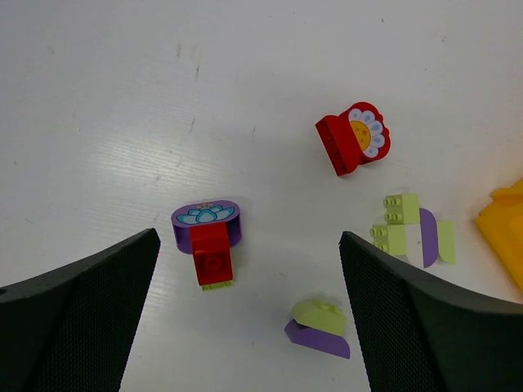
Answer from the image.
Seen from the wrist camera, is moving the pale green four-stud lego at (x=322, y=316) toward the green brick at (x=402, y=207) a move to the right or to the left?
(a) left
(b) right
Answer:
b
Looking at the picture, is the green brick at (x=402, y=207) down or up from the pale green four-stud lego at (x=322, y=316)? Just say which.
(a) down
(b) up
Answer:
b
